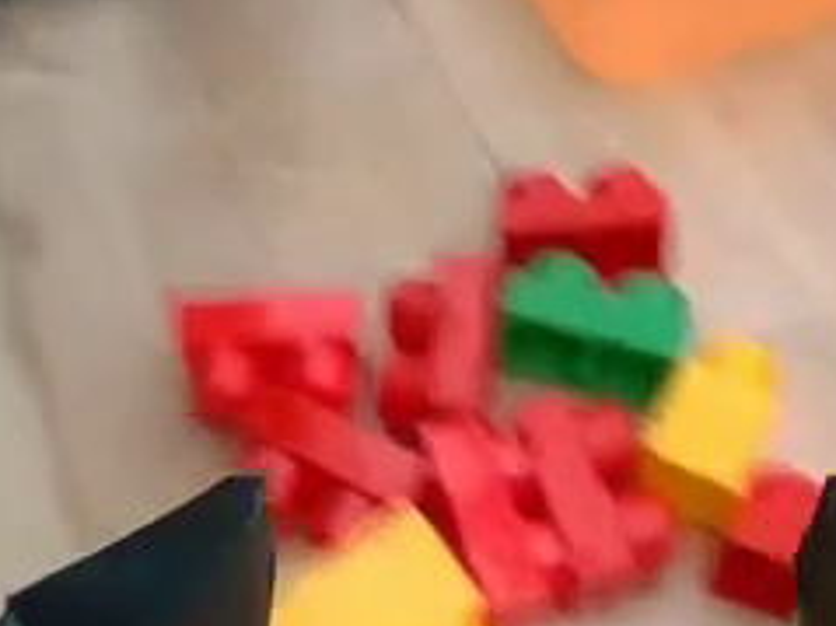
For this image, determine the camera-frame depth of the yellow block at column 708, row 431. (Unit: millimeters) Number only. 356
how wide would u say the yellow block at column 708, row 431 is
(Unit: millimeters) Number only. 35
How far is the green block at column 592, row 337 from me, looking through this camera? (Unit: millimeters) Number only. 375
